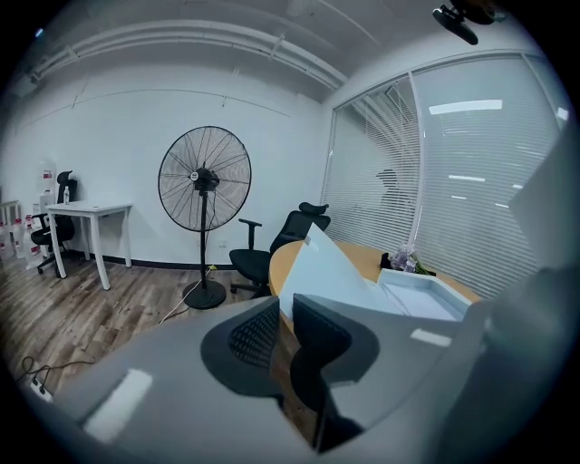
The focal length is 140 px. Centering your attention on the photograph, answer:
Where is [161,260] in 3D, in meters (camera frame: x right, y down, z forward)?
(-1.466, 0.366, 1.256)

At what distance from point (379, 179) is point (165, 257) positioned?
2.364 meters

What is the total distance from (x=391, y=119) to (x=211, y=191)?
5.477ft

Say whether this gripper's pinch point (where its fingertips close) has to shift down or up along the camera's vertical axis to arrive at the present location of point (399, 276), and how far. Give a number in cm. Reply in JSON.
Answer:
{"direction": "down", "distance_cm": 9.3}

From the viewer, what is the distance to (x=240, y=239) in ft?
5.204

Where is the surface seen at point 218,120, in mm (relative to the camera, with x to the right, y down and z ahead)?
(-753, -1216, 1194)

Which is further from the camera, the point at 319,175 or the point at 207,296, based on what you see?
the point at 319,175

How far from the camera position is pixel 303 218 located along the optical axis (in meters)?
1.450

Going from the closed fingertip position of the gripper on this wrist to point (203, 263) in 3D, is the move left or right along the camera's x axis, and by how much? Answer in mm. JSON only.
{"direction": "left", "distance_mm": 725}

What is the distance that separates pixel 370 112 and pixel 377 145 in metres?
0.438

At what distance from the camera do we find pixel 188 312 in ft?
2.808

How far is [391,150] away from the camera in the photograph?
891mm

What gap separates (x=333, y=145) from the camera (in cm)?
154.4

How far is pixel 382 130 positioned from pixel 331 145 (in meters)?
0.716

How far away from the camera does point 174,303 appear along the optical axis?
88.8cm

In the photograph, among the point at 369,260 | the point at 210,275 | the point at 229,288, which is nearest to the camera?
the point at 369,260

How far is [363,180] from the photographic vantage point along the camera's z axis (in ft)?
3.802

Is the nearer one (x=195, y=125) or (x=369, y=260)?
(x=369, y=260)

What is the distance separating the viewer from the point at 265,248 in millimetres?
1691

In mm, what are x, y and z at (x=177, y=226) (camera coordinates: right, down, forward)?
(-1211, -38, 1279)

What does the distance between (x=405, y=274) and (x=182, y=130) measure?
2045mm

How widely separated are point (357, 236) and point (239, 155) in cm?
122.9

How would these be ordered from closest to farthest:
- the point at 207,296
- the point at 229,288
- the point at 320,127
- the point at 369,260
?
1. the point at 369,260
2. the point at 207,296
3. the point at 229,288
4. the point at 320,127

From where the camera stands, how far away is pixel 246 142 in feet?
4.481

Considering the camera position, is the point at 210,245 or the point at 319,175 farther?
the point at 319,175

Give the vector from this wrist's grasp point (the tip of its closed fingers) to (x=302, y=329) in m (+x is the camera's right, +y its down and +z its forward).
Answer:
(0.003, 0.018, -0.026)

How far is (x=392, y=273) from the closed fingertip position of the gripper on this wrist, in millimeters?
404
